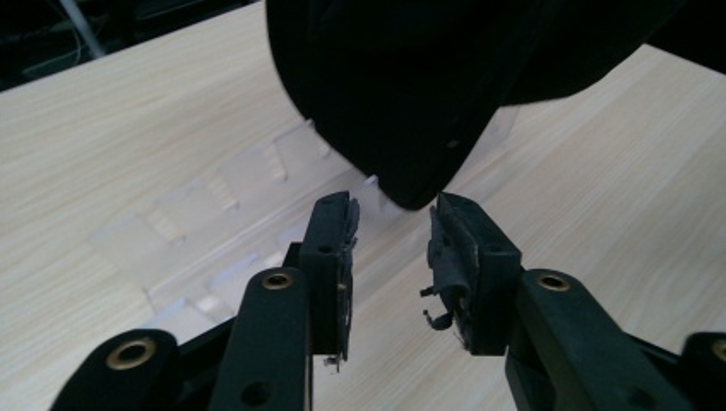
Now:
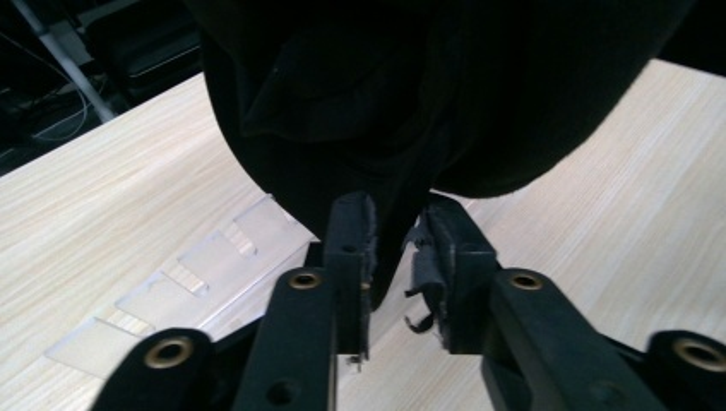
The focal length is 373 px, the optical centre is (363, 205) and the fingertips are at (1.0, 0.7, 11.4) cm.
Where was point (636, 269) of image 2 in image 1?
[640, 235]
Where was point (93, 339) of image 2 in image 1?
[131, 235]
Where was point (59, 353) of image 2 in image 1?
[99, 242]
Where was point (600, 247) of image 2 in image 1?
[609, 212]
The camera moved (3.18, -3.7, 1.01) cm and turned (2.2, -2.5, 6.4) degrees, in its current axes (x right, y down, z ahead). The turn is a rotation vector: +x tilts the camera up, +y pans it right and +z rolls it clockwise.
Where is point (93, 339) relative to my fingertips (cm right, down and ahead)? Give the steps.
Same point in image 1: (131, 235)
Lens distortion: small
Without the rotation = (131, 235) rotated by (-2.2, 2.5, -6.4) degrees = (157, 273)
Shift in y = 273 - 339 = -66 px
Pixels from centre = 273 - 205 = 68 px
Depth = (focal length * move down - pixels from centre * move ahead) / shift = (373 * (-3.7) - 68 * 1.01) / (-66) = (-1380.1 - 68.68) / (-66) = -1448.78 / (-66) = 22.0 cm
Right of the camera ~ -16.1 cm
Down from the camera ~ 8.0 cm
Offset = (right, down, depth) - fingertips = (-16.1, 8.0, 22.0) - (1.0, 0.7, 11.4) = (-17.1, 7.3, 10.6) cm
Would closing now pinch that exact spot? no
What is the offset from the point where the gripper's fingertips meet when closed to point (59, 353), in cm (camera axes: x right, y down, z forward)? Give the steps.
Same point in image 1: (99, 242)
Lens distortion: small
Without the rotation = (99, 242) rotated by (-2.2, 2.5, -6.4) degrees = (128, 283)
Shift in y = 283 - 353 = -70 px
Pixels from centre = 283 - 205 = 78 px
Depth = (focal length * move down - pixels from centre * move ahead) / shift = (373 * (-3.7) - 78 * 1.01) / (-70) = (-1380.1 - 78.78) / (-70) = -1458.88 / (-70) = 20.8 cm
Right of the camera ~ -17.1 cm
Down from the camera ~ 8.4 cm
Offset = (right, down, depth) - fingertips = (-17.1, 8.4, 20.8) - (1.0, 0.7, 11.4) = (-18.1, 7.7, 9.4) cm
Would closing now pinch that exact spot? no
